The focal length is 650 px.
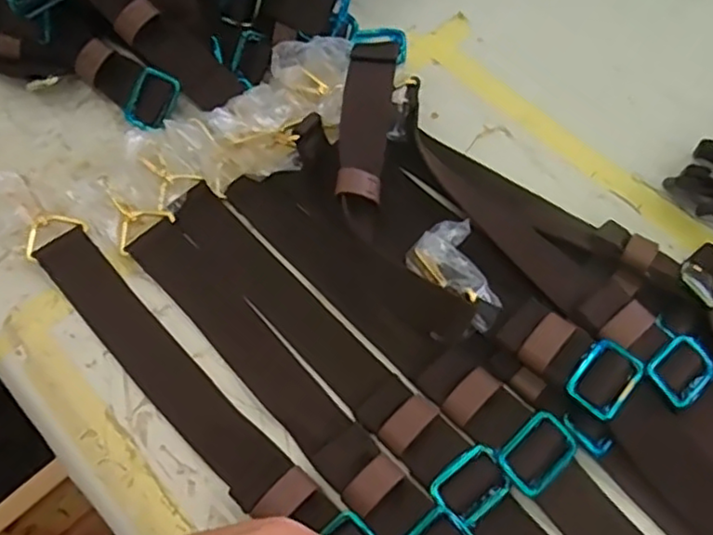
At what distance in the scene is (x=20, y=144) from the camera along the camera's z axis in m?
0.493

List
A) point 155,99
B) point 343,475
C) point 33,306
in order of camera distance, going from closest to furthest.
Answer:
point 343,475
point 33,306
point 155,99

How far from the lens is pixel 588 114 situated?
19.85 inches

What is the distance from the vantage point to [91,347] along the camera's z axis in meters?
0.419

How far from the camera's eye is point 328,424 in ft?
1.267

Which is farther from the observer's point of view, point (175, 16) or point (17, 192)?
point (175, 16)

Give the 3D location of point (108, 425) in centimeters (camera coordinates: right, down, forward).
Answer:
(-14.8, 9.4, 39.1)

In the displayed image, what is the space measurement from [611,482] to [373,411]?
0.140 metres

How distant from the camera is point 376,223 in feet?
1.411

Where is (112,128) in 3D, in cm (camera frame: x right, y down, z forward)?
(-18.8, -10.7, 50.1)

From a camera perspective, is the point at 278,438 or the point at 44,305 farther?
the point at 44,305

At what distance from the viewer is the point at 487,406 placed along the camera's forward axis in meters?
0.383

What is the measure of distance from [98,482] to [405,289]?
0.213 metres

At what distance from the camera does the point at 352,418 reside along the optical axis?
38.7 centimetres

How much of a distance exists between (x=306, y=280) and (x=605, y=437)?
0.206 meters

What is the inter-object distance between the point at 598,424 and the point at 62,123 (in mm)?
437

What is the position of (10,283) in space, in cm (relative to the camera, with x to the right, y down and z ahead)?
(-23.1, 1.1, 43.9)

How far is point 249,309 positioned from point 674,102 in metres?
0.360

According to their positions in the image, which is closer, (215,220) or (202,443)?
(202,443)

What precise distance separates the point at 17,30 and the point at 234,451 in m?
0.363

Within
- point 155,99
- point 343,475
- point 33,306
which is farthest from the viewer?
point 155,99

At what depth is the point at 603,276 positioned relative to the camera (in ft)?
1.366

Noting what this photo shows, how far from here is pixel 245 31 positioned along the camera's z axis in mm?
493
